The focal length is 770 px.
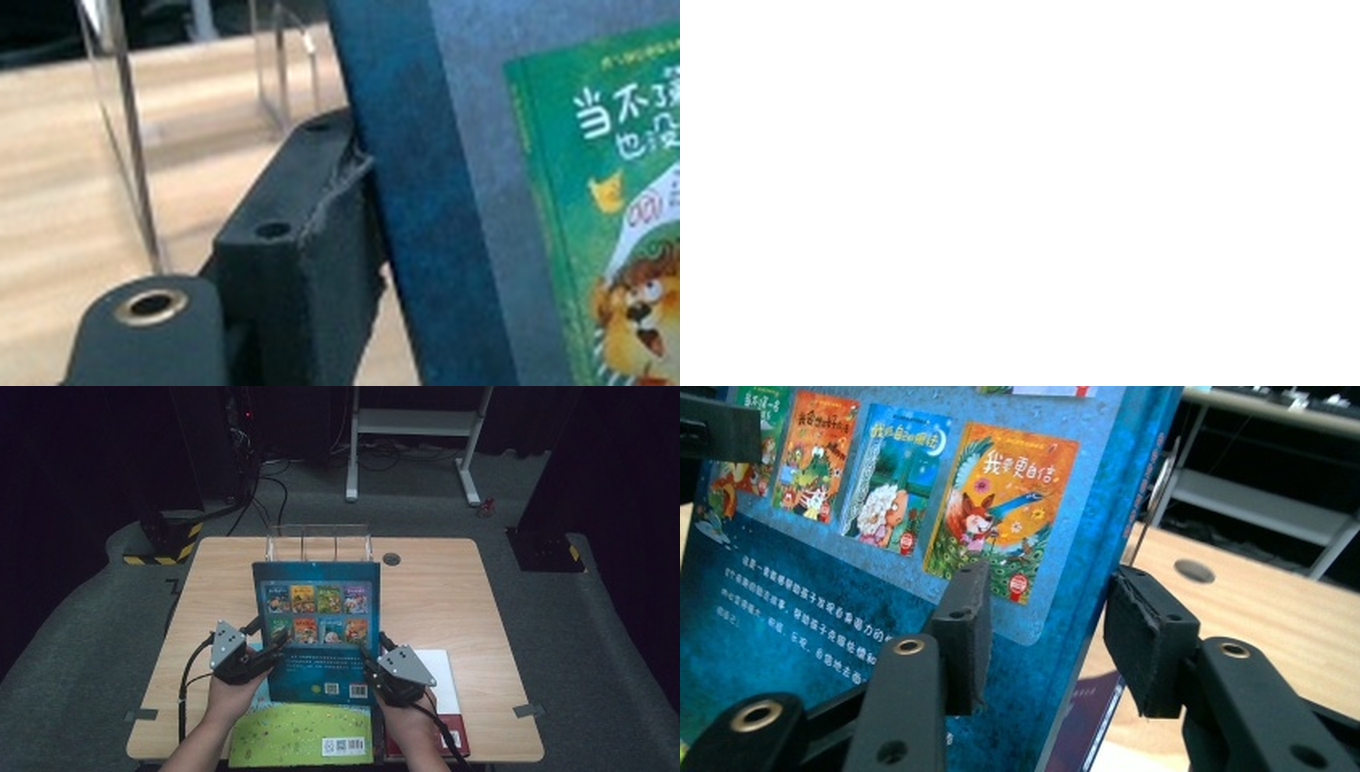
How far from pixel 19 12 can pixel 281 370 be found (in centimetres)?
187.6

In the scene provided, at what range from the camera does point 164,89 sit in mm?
457

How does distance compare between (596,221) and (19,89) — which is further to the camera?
(19,89)

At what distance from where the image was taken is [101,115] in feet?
1.433

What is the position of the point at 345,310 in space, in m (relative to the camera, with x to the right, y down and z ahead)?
(0.001, 0.012, 0.082)

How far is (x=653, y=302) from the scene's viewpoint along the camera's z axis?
88 mm

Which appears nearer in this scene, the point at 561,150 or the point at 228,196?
the point at 561,150

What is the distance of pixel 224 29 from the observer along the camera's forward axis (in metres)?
1.983

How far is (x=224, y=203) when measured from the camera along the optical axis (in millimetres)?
369

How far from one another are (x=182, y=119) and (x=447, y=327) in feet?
1.188

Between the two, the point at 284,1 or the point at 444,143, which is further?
the point at 284,1

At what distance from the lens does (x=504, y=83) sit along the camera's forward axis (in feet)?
0.272

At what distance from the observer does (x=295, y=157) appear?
3.41 inches

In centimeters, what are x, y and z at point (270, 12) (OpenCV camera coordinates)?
(-3.3, -8.9, 38.5)

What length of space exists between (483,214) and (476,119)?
11 millimetres

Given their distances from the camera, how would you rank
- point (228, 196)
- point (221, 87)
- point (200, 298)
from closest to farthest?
point (200, 298)
point (228, 196)
point (221, 87)

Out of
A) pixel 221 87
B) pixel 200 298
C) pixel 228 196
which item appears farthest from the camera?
pixel 221 87

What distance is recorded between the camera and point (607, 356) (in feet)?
0.285

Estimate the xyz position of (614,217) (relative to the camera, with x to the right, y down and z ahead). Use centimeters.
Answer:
(3.2, 0.3, 8.6)

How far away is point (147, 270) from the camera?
337mm
